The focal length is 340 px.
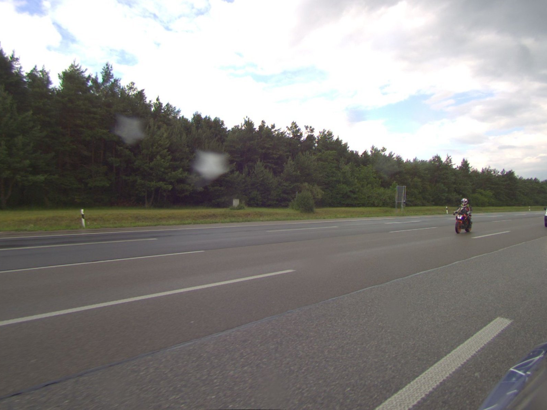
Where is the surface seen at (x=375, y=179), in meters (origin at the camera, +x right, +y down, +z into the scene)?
(17.65, -4.30, 60.77)

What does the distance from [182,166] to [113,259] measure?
3093 cm

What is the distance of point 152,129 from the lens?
107 ft

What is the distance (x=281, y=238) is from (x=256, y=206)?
905 inches

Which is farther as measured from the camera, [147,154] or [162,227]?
[147,154]

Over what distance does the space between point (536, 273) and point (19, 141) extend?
28156 millimetres

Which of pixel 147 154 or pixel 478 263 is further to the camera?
pixel 147 154

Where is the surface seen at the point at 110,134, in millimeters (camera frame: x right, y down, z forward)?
(-16094, -6754, 32329)

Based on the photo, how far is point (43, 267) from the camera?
714 centimetres

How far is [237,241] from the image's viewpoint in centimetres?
1265

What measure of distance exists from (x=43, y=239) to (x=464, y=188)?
83834 mm

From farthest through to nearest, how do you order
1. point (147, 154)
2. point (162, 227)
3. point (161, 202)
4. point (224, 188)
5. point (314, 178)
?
point (314, 178) > point (224, 188) > point (161, 202) > point (147, 154) > point (162, 227)

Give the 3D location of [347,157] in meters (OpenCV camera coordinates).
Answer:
(13.81, -8.52, 64.54)

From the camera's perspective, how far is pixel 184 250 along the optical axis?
395 inches

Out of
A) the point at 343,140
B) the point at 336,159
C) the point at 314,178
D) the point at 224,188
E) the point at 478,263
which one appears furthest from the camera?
the point at 343,140

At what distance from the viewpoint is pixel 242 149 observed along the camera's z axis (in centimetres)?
4923

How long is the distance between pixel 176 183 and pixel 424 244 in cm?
2817

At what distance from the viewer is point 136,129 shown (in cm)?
3339

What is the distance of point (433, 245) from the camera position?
474 inches

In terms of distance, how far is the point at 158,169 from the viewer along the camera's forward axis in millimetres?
31919

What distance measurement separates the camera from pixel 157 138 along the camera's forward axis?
31938 millimetres

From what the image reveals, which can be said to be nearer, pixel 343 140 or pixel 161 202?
pixel 161 202

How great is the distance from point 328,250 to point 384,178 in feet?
194
